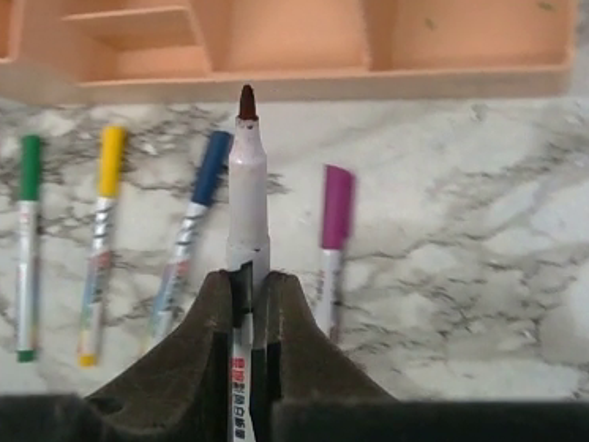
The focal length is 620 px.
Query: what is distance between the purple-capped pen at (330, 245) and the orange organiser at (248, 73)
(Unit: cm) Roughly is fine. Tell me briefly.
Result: Just about 9 centimetres.
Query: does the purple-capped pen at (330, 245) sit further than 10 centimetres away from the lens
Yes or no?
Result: Yes.
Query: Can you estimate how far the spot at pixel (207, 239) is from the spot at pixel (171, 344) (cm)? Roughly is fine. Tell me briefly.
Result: Just about 25 centimetres.
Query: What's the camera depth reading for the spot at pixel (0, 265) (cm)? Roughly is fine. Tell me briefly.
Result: Looks like 40 centimetres.
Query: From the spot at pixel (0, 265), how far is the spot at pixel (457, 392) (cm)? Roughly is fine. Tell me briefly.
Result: 29 centimetres or so.
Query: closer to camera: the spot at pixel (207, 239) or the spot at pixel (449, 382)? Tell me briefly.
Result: Pretty sure it's the spot at pixel (449, 382).
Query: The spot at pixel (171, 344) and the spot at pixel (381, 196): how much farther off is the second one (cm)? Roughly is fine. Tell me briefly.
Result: About 21 centimetres further away.
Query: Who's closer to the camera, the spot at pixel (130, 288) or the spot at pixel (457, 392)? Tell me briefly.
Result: The nearer one is the spot at pixel (457, 392).
